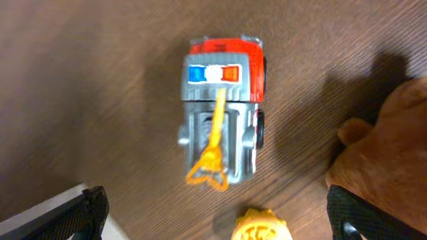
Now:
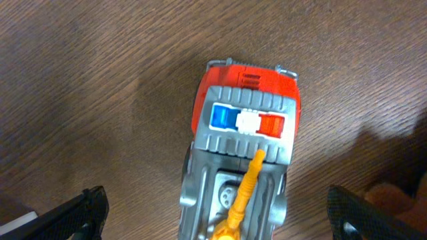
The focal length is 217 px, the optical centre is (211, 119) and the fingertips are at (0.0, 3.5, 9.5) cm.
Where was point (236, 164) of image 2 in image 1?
[212, 106]
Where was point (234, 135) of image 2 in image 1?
[206, 85]
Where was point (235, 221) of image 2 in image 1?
[213, 141]
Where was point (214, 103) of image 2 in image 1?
[189, 65]
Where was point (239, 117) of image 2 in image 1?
[206, 71]
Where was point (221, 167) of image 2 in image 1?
[202, 110]
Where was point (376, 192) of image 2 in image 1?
[345, 127]
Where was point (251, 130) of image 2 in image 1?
[217, 79]
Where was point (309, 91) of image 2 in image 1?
[279, 53]
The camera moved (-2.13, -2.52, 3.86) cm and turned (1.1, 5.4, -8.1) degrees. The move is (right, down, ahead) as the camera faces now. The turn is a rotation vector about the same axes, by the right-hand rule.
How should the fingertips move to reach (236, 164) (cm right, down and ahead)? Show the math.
Match in image 1: (212, 106)
Lens distortion: small
With the camera's turn undone = (212, 106) rotated by (-1.1, -5.4, 8.1) degrees = (193, 109)
Disparity in y = 109 - 164 = -55 px
Pixels from centre = 109 - 119 = -10 px
Depth = (focal length * move down - pixels from centre * move ahead) / disparity = (217 * (-2.52) - (-10) * 3.86) / (-55) = (-546.84 - (-38.6)) / (-55) = -508.24 / (-55) = 9.2 cm
Right of the camera = (x - centre x) * depth / focal length = (236 - 211) * 9.2 / 217 = 1.1 cm
Down from the camera = (y - centre y) * depth / focal length = (164 - 119) * 9.2 / 217 = 1.9 cm
Offset = (right, down, depth) - fingertips = (1.1, 1.9, 9.2) - (0.0, 3.5, 9.5) = (1.1, -1.6, -0.3) cm
Would closing now pinch that exact spot? maybe
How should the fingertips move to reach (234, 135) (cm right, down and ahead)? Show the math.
Match in image 1: (206, 85)
Lens distortion: small
With the camera's turn undone = (206, 85) rotated by (-1.1, -5.4, 8.1) degrees = (190, 87)
Disparity in y = 87 - 135 = -48 px
Pixels from centre = 87 - 119 = -32 px
Depth = (focal length * move down - pixels from centre * move ahead) / disparity = (217 * (-2.52) - (-32) * 3.86) / (-48) = (-546.84 - (-123.52)) / (-48) = -423.32 / (-48) = 8.8 cm
Right of the camera = (x - centre x) * depth / focal length = (234 - 211) * 8.8 / 217 = 0.9 cm
Down from the camera = (y - centre y) * depth / focal length = (135 - 119) * 8.8 / 217 = 0.6 cm
Offset = (right, down, depth) - fingertips = (0.9, 0.6, 8.8) - (0.0, 3.5, 9.5) = (0.9, -2.9, -0.7) cm
Would closing now pinch that exact spot? no
